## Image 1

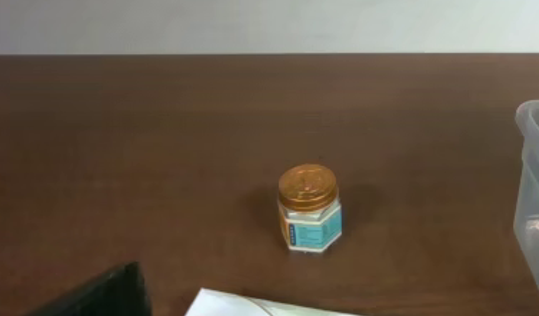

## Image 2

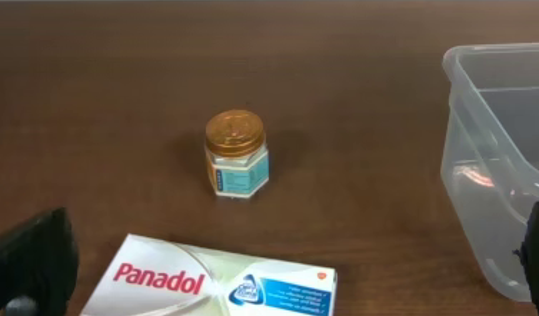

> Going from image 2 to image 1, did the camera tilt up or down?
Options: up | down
up
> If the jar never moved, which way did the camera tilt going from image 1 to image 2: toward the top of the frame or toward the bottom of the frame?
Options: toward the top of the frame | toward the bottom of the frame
toward the bottom of the frame
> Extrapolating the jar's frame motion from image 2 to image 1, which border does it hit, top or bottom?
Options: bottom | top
bottom
